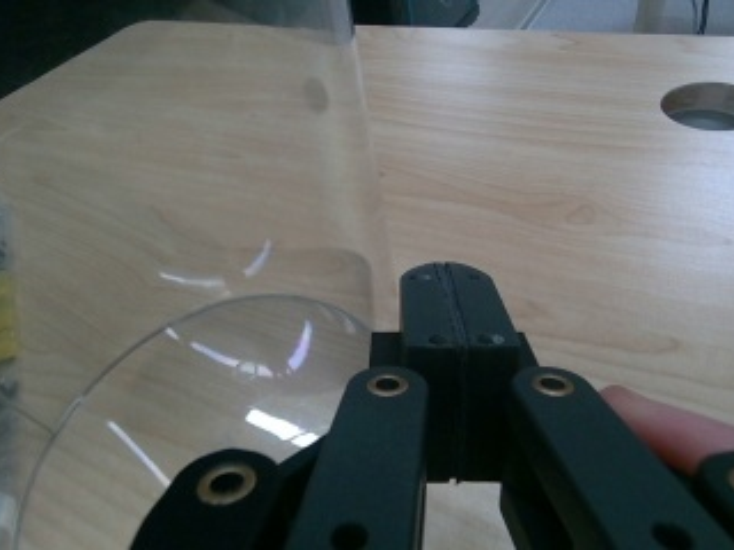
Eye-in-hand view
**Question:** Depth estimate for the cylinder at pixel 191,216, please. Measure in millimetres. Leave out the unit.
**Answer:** 282

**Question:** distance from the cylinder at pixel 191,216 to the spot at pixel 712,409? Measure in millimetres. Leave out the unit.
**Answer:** 255

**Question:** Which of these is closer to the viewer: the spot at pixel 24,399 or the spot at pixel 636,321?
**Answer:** spot at pixel 636,321

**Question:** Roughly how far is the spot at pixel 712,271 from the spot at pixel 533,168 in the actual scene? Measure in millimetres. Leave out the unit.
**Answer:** 96

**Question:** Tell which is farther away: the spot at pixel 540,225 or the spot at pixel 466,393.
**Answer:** spot at pixel 540,225

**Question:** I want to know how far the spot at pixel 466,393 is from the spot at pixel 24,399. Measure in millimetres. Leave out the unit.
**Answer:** 211

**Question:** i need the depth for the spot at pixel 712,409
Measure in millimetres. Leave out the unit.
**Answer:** 149

